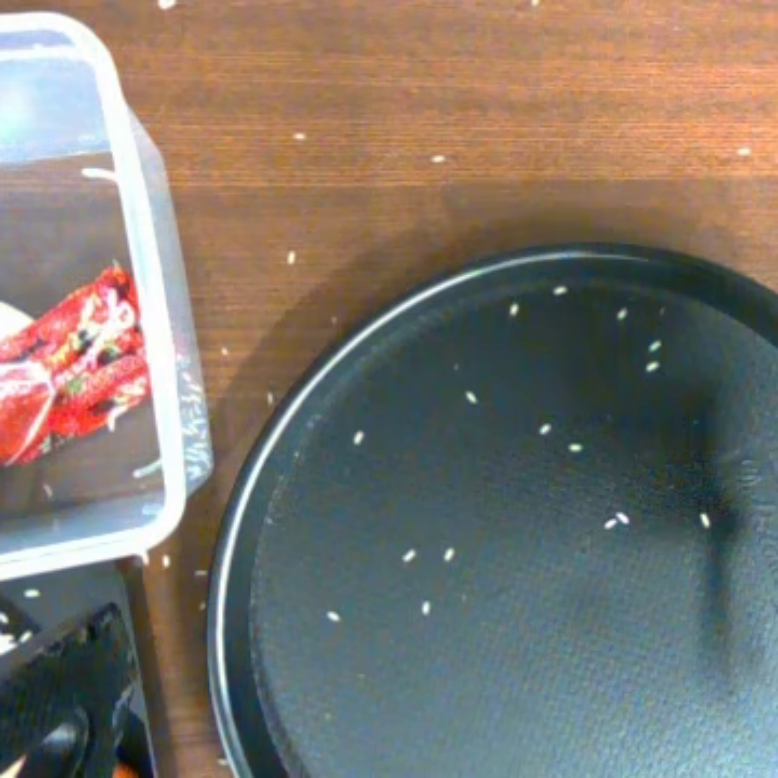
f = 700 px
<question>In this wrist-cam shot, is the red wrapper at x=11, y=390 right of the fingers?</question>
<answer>no</answer>
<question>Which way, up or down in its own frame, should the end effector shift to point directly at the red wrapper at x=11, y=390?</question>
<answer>down</answer>
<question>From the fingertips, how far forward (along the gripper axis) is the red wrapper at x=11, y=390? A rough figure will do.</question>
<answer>approx. 0.21 meters</answer>
